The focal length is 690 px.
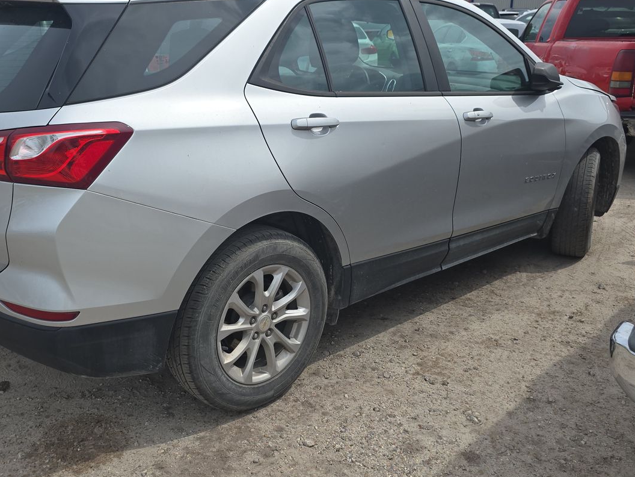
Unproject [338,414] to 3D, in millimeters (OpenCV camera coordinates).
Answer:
(88, 751, 3001)

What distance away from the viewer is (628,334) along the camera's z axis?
2268 mm

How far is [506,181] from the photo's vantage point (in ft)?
12.9

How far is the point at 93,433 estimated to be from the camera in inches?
110

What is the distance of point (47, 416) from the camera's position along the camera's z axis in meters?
2.90

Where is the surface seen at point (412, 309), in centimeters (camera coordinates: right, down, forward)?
(55, 41, 408)

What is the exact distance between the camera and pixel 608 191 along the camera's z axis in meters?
5.06

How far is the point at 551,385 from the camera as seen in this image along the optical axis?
3303 millimetres

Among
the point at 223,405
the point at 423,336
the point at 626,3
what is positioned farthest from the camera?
the point at 626,3

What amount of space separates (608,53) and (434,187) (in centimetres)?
422

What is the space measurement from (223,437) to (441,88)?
6.58 ft

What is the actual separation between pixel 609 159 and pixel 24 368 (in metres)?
3.98

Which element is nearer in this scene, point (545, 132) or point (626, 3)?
point (545, 132)

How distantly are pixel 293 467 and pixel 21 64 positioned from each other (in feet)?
5.88

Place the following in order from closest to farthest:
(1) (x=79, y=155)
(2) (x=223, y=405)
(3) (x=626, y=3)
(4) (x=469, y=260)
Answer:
(1) (x=79, y=155)
(2) (x=223, y=405)
(4) (x=469, y=260)
(3) (x=626, y=3)

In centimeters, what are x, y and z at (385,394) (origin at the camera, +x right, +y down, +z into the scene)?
(30, 70, 317)

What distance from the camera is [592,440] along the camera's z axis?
289 cm

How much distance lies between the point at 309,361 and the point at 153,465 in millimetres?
914

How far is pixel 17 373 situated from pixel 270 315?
1.34 m

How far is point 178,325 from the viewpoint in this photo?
2.60 m

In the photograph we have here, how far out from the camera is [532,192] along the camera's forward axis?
4184mm

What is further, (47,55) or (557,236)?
(557,236)

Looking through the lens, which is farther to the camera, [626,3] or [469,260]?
[626,3]
